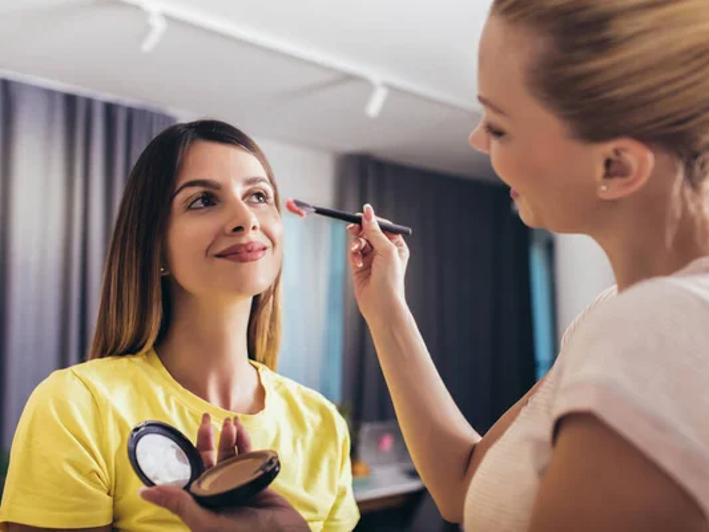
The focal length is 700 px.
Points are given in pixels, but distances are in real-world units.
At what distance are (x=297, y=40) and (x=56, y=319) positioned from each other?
1.52m

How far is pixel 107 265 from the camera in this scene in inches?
44.6

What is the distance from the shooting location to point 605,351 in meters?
0.52

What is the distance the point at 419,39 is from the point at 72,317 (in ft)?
6.00

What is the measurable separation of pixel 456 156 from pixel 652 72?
144 inches

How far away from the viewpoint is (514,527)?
0.62m

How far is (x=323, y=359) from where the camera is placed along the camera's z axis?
3.82 metres

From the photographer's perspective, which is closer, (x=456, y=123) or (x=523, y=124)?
(x=523, y=124)

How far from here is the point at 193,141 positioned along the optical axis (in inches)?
45.3

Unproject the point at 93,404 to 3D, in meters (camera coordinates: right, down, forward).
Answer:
(-0.36, 0.19, 0.97)

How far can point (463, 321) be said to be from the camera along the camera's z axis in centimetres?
443

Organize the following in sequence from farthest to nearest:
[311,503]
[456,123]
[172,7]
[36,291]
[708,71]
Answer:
[456,123] > [36,291] > [172,7] > [311,503] > [708,71]

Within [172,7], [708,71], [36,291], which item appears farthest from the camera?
[36,291]

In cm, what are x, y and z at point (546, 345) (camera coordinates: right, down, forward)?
(130, 54, 474)

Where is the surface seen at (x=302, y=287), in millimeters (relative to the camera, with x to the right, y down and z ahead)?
(-282, 119, 3774)

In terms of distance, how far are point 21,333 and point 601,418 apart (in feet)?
9.14

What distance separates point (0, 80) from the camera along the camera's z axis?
2.86 m

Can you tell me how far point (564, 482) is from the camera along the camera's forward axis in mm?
512

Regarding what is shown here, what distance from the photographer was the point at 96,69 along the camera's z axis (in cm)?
285

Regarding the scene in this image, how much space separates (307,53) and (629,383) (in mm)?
2491

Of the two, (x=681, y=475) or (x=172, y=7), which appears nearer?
(x=681, y=475)

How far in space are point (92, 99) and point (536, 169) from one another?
2.84 metres

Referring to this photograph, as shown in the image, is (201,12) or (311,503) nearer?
(311,503)
